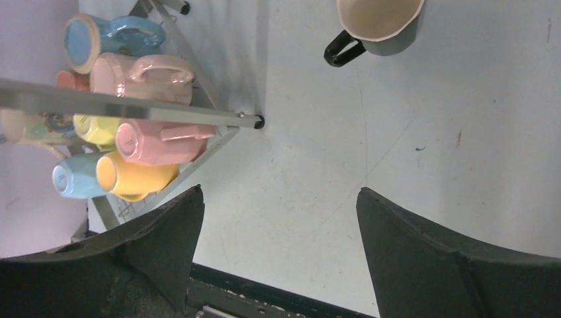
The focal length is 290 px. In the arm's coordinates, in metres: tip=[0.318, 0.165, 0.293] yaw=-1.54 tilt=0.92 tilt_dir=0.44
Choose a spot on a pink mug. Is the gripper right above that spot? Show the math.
Pink mug: at (155, 142)
Spot straight below the gripper: (373, 158)
Offset right in the picture ≈ -0.256 m
Offset up in the picture ≈ 0.021 m
Picture right, in the arm's axes = (cos(yaw), sin(yaw)) = (cos(-1.54), sin(-1.54)) = (0.031, -1.000)
Picture up, in the arm's axes = (-sin(yaw), cos(yaw)) = (1.000, 0.031)
Move = offset right × picture right + offset up × picture up = -0.256 × (0.031, -1.000) + 0.021 × (1.000, 0.031) = (0.013, 0.257) m
Target = tip + move = (0.318, 0.165) + (0.013, 0.257) = (0.331, 0.422) m
Distance to move = √(0.013² + 0.257²) = 0.257 m
Lined up (within 0.02 m)? 0.257 ≥ 0.02, so no
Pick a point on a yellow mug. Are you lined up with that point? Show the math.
Yellow mug: at (129, 180)
Spot straight below the gripper: (373, 158)
Offset right in the picture ≈ -0.325 m
Offset up in the picture ≈ -0.036 m
Picture right, in the arm's axes = (cos(yaw), sin(yaw)) = (cos(-1.54), sin(-1.54)) = (0.031, -1.000)
Picture up, in the arm's axes = (-sin(yaw), cos(yaw)) = (1.000, 0.031)
Move = offset right × picture right + offset up × picture up = -0.325 × (0.031, -1.000) + (-0.036) × (1.000, 0.031) = (-0.046, 0.324) m
Target = tip + move = (0.318, 0.165) + (-0.046, 0.324) = (0.272, 0.489) m
Distance to move = √((-0.046)² + 0.324²) = 0.327 m
Lined up (within 0.02 m)? 0.327 ≥ 0.02, so no
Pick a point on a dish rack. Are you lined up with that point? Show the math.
Dish rack: at (30, 97)
Spot straight below the gripper: (373, 158)
Offset right in the picture ≈ -0.173 m
Offset up in the picture ≈ 0.054 m
Picture right, in the arm's axes = (cos(yaw), sin(yaw)) = (cos(-1.54), sin(-1.54)) = (0.031, -1.000)
Picture up, in the arm's axes = (-sin(yaw), cos(yaw)) = (1.000, 0.031)
Move = offset right × picture right + offset up × picture up = -0.173 × (0.031, -1.000) + 0.054 × (1.000, 0.031) = (0.049, 0.175) m
Target = tip + move = (0.318, 0.165) + (0.049, 0.175) = (0.367, 0.340) m
Distance to move = √(0.049² + 0.175²) = 0.182 m
Lined up (within 0.02 m)? 0.182 ≥ 0.02, so no
